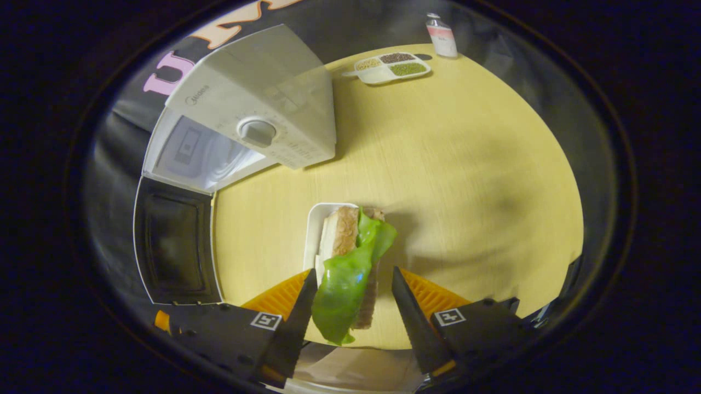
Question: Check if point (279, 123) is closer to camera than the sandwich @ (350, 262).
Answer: No

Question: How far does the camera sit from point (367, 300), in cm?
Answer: It's roughly 11.2 cm from the lens.

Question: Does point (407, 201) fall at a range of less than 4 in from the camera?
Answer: No

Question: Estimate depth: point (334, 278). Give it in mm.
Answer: Its depth is about 96 mm.

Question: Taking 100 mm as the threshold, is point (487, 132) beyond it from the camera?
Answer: Yes

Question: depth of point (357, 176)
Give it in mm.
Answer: Maybe 242 mm.

